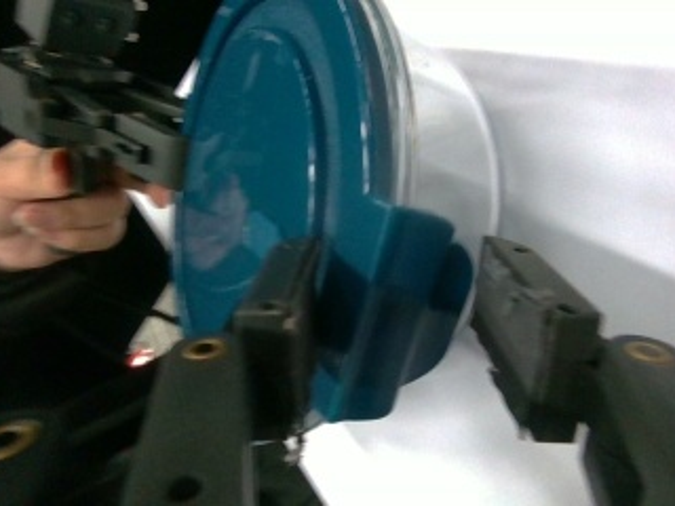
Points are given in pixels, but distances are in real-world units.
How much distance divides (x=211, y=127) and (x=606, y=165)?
0.149m

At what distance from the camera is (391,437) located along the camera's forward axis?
172mm

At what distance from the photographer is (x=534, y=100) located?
0.183m

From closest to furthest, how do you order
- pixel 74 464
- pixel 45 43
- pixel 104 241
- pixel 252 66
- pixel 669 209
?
pixel 74 464 < pixel 669 209 < pixel 252 66 < pixel 45 43 < pixel 104 241

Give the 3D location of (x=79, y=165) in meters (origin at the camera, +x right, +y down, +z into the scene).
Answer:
(-0.137, -0.046, 0.246)

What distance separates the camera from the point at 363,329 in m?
0.087

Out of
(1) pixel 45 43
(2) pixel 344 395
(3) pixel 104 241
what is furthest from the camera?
(3) pixel 104 241

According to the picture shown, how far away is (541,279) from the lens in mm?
79

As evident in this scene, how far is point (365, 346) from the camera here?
0.291 ft

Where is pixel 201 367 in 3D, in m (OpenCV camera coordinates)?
(-0.018, 0.015, 0.062)

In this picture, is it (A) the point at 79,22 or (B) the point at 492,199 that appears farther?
(A) the point at 79,22

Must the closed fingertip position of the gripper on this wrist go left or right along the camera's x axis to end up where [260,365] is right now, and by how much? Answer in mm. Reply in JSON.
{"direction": "left", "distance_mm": 24}

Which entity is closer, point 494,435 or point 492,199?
point 494,435

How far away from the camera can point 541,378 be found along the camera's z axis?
71 millimetres

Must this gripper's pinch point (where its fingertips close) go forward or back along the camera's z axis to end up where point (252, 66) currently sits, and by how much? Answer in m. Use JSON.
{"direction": "forward", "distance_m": 0.045}

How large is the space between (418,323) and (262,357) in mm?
35

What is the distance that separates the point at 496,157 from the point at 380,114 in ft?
0.365

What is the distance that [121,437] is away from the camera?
0.063m

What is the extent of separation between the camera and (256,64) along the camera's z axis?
15.3 cm

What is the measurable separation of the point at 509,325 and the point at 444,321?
0.021 m

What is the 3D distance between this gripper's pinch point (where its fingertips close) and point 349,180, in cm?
3.0

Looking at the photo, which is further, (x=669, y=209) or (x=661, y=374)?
(x=669, y=209)

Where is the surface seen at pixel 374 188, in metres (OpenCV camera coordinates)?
(0.007, -0.012, 0.088)

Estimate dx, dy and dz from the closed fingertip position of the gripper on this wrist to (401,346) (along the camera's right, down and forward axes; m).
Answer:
(0.001, 0.012, -0.020)

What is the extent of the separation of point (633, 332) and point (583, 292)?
0.019m

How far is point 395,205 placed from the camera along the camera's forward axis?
0.290 feet

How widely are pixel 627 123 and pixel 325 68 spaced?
11.3 cm
